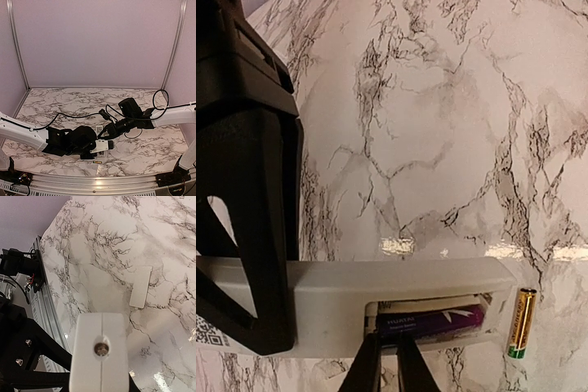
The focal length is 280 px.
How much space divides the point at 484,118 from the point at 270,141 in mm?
162

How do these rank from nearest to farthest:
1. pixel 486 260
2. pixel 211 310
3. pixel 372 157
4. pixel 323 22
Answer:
pixel 211 310 → pixel 486 260 → pixel 372 157 → pixel 323 22

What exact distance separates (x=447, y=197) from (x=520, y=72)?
10.8cm

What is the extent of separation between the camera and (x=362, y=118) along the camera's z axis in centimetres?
23.9

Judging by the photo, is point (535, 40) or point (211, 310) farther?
point (535, 40)

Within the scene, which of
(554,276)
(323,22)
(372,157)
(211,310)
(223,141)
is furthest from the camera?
(323,22)

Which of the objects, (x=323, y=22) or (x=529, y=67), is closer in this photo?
(x=529, y=67)

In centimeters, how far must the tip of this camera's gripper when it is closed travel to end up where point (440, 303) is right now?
2.5

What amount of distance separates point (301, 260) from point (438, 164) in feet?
0.490

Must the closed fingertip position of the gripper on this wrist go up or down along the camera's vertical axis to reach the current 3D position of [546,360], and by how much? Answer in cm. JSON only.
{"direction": "down", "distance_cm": 4.4}

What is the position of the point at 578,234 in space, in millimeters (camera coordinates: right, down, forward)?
(111, 22, 137)

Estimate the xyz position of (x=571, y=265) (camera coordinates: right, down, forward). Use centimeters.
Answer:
(10.6, 4.0, 13.6)

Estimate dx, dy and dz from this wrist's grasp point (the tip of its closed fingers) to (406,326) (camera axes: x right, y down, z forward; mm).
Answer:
(6, -6, 3)

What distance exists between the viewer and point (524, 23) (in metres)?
0.177

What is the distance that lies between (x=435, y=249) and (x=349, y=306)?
105mm

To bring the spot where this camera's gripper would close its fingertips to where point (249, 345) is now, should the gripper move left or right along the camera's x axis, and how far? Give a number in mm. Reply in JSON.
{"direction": "left", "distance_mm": 49}

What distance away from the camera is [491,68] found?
18.6 cm

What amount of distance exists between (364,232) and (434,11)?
0.714ft

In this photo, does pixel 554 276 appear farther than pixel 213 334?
Yes

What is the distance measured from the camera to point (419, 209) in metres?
0.193

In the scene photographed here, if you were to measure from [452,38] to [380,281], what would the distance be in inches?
8.29

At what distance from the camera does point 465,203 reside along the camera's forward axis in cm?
17.8

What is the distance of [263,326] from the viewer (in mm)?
76

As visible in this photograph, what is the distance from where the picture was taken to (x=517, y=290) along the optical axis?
0.149m

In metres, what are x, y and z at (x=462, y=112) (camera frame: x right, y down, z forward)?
(0.052, -0.061, 0.191)

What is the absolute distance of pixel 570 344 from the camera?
12.4 cm

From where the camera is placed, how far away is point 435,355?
0.536 feet
